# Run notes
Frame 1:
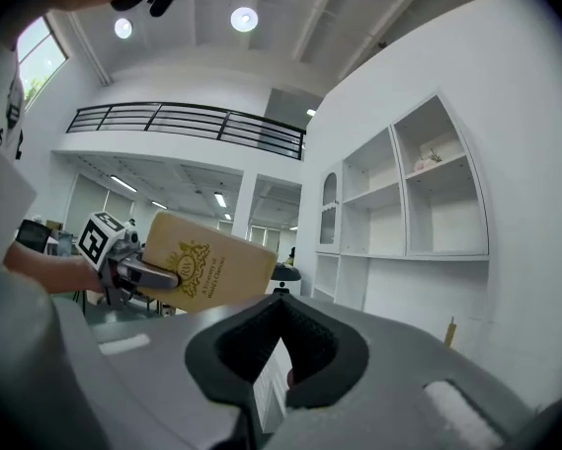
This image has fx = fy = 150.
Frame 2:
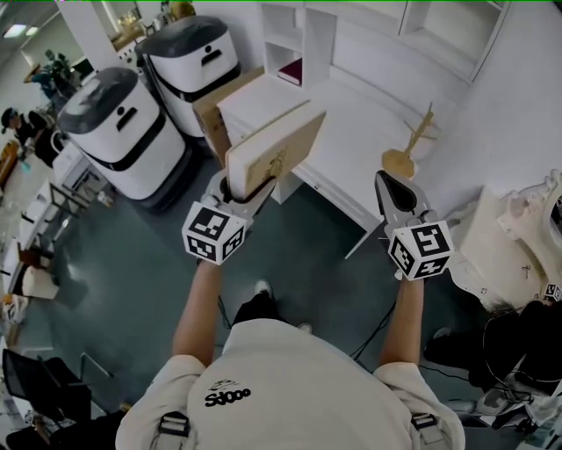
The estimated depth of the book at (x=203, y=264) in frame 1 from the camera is 0.22 meters.
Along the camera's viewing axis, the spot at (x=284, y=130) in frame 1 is 2.67 meters out.
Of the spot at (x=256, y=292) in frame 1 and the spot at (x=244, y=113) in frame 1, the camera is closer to the spot at (x=256, y=292) in frame 1.
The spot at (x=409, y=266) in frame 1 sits 0.61 meters from the camera.
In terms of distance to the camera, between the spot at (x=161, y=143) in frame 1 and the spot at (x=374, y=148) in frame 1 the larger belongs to the spot at (x=161, y=143) in frame 1.
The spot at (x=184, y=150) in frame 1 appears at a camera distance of 1.97 meters.
